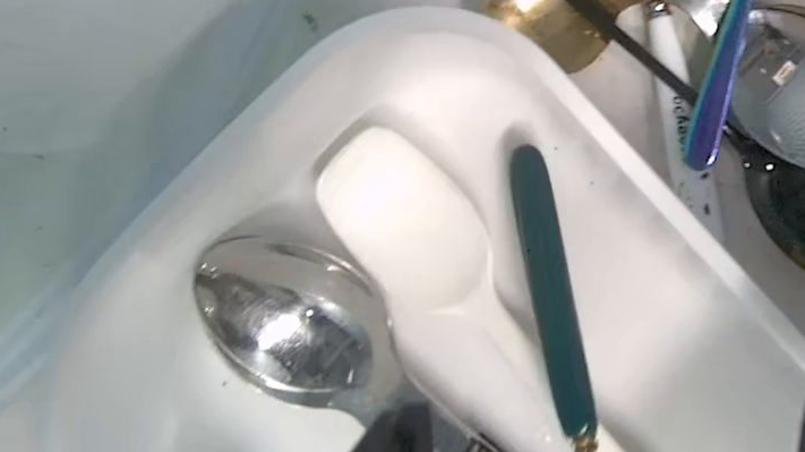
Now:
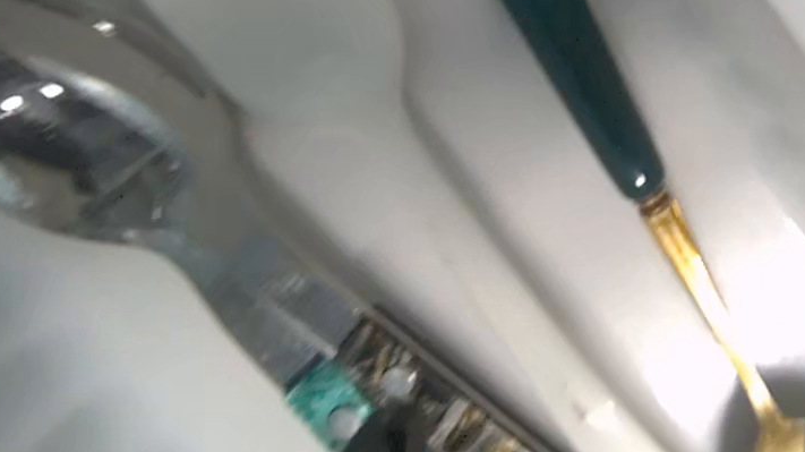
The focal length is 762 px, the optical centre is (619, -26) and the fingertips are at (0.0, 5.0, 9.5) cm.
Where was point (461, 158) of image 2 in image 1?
[527, 325]
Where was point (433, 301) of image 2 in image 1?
[516, 425]
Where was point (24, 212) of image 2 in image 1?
[285, 382]
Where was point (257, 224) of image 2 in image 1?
[404, 379]
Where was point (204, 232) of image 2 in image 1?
[373, 390]
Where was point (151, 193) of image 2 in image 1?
[347, 365]
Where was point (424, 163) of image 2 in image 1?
[505, 330]
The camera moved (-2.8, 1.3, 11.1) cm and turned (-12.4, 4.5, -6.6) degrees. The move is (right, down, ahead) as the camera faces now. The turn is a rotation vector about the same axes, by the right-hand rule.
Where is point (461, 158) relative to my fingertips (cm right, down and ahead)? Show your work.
Same point in image 1: (527, 325)
Lens distortion: small, but non-square pixels can throw off triangulation
Depth ≈ 15.8 cm
Right of the camera ≈ -3.3 cm
Down from the camera ≈ 3.5 cm
Offset = (right, down, depth) - fingertips = (-3.3, 3.5, 15.8) - (0.0, 5.0, 9.5) = (-3.3, -1.5, 6.3) cm
Between the fingers? no
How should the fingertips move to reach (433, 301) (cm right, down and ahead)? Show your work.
Same point in image 1: (516, 425)
Lens distortion: small, but non-square pixels can throw off triangulation
Depth ≈ 15.8 cm
Right of the camera ≈ -3.8 cm
Down from the camera ≈ 6.3 cm
Offset = (right, down, depth) - fingertips = (-3.8, 6.3, 15.8) - (0.0, 5.0, 9.5) = (-3.8, 1.3, 6.3) cm
Between the fingers? no
